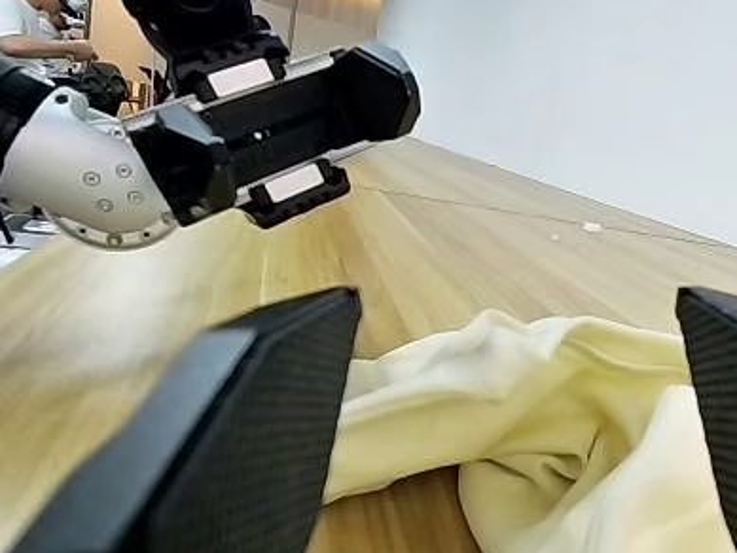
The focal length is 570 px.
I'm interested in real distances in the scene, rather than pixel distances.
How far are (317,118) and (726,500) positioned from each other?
214mm

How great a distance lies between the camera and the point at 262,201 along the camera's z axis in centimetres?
23.6

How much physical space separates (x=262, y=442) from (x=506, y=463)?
17.3 cm

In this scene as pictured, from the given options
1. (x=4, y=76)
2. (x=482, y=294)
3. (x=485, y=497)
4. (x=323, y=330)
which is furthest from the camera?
(x=482, y=294)

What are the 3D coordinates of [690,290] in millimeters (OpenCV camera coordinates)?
(54, 2, 89)

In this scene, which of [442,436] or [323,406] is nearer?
[323,406]

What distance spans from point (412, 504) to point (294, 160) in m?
0.14

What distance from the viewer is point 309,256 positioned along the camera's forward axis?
509 millimetres

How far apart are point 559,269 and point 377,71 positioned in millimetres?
419

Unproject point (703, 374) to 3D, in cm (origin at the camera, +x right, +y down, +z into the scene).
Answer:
(5.2, 1.5, 8.3)

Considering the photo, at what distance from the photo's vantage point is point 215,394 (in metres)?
0.06

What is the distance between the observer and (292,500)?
7.8 centimetres

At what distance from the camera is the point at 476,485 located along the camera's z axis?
0.695ft

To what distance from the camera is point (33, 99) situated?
297mm

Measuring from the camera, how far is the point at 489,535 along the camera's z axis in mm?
192

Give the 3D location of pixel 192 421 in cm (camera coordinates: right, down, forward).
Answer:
(-1.7, 1.4, 6.1)

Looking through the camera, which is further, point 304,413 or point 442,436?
point 442,436

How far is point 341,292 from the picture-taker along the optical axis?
3.77 inches

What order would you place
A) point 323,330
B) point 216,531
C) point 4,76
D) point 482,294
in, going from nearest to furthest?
point 216,531, point 323,330, point 4,76, point 482,294

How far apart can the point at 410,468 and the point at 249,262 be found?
0.971ft

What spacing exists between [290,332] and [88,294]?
328 mm

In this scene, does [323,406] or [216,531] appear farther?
[323,406]

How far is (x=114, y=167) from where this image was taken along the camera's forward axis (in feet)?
0.97
